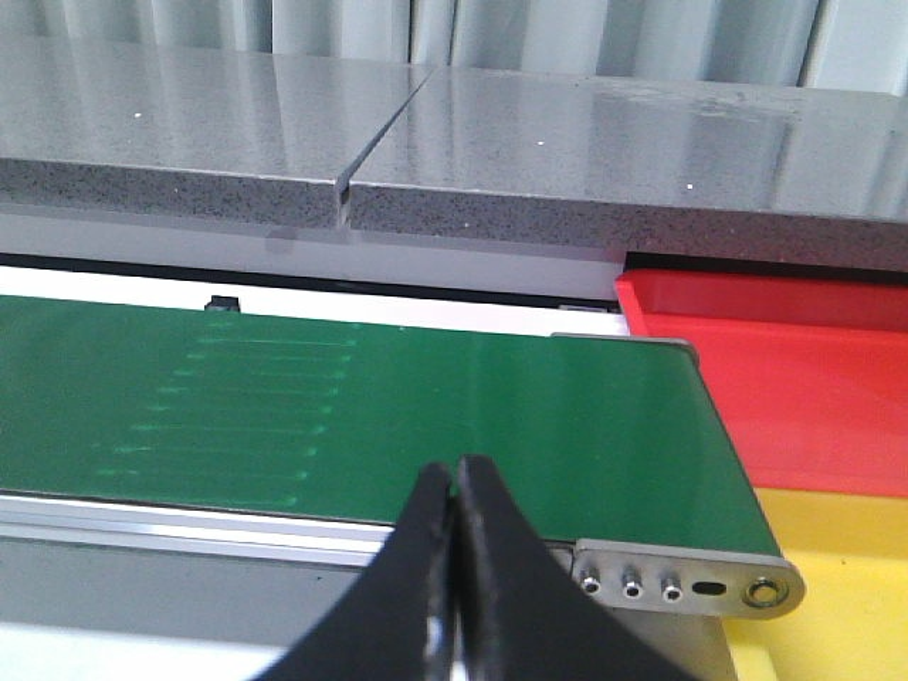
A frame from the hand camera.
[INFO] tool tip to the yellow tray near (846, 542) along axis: 185 millimeters
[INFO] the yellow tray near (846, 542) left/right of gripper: right
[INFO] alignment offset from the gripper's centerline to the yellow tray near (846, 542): right 187 millimeters, then down 147 millimeters
